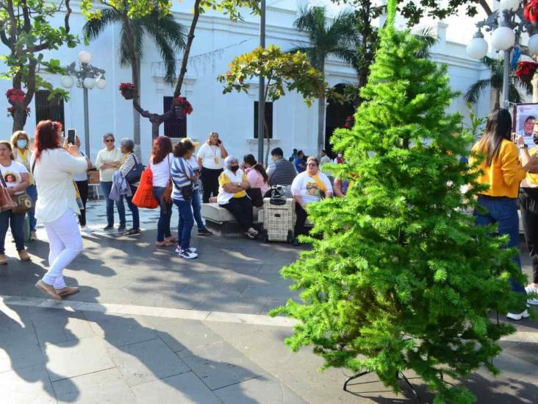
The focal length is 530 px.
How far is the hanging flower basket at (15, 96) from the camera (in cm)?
1003.1
